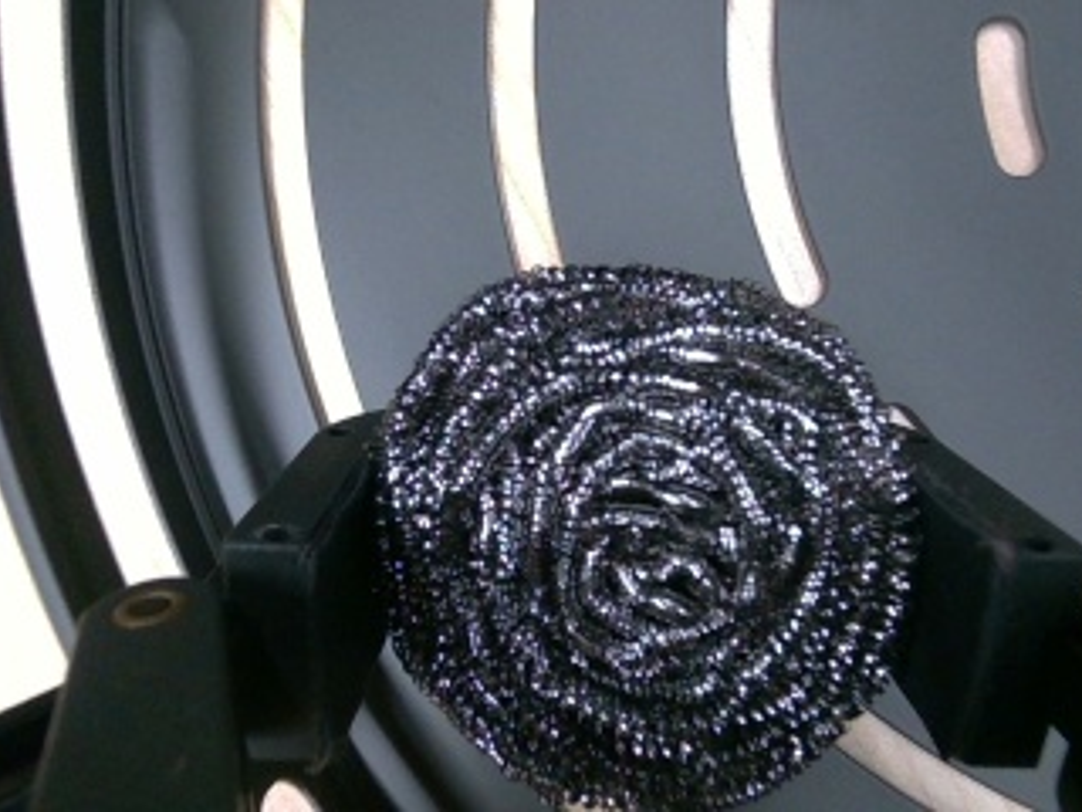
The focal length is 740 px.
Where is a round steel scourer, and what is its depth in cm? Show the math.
Pixel: (647, 495)
Edge pixels: (383, 537), (914, 537)
Size in pixels = 914 - 383 = 531 px
Actual size ~ 5.6 cm
Depth = focal length * actual size / size in pixels = 740 * 5.6 / 531 = 7.8 cm
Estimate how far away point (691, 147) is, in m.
0.124
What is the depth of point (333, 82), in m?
0.128
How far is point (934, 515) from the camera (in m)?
0.076
